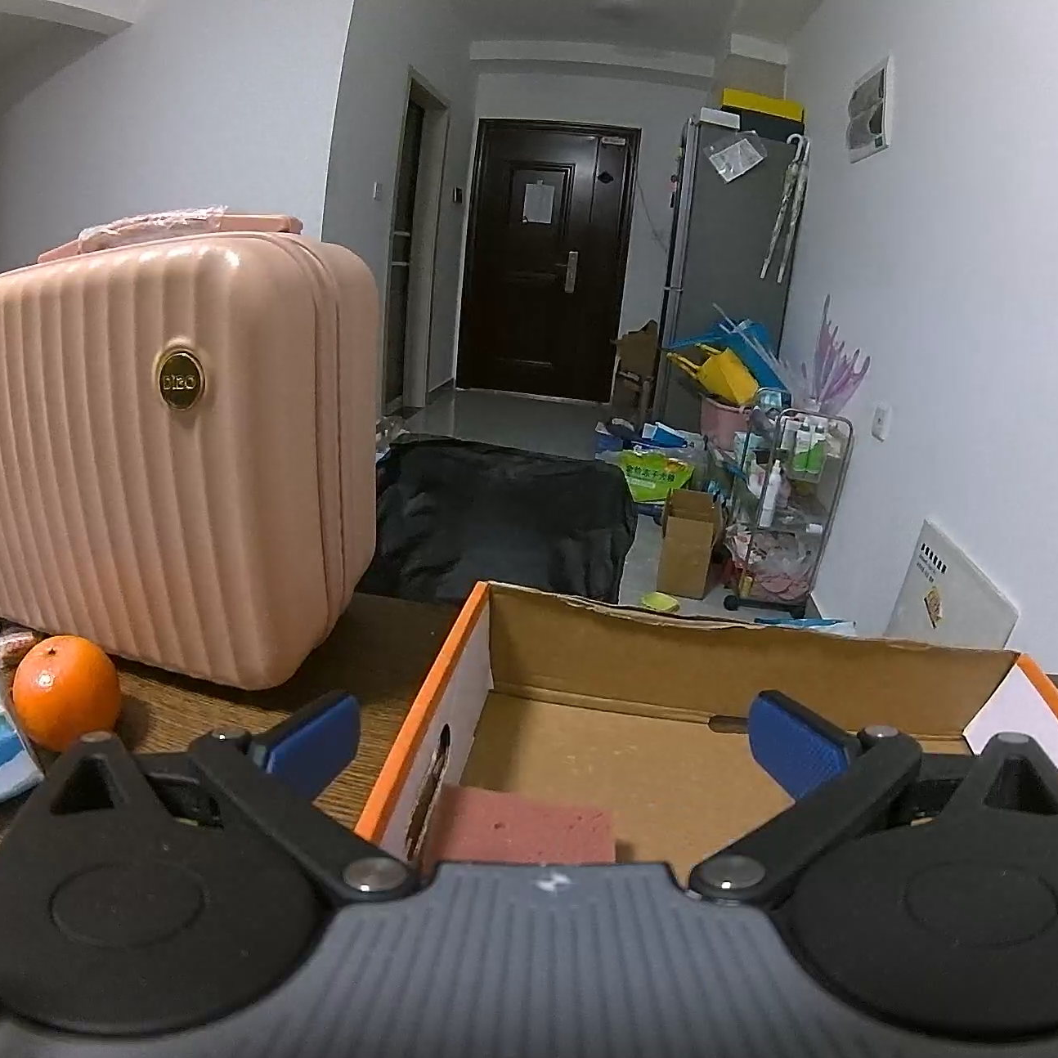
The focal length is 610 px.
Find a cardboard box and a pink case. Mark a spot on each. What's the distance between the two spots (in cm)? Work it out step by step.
Cardboard box: pixel (692, 522), depth ≈ 193.6 cm
Pink case: pixel (202, 540), depth ≈ 24.9 cm
Difference across the image ≈ 60.8 cm
Depth difference = 193.6 - 24.9 = 168.7 cm
Total distance = √(difference across the image² + depth difference²) = √(60.8² + 168.7²) = 179.3 cm
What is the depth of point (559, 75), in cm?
344.1
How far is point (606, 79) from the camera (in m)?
3.426
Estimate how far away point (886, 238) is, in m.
1.457
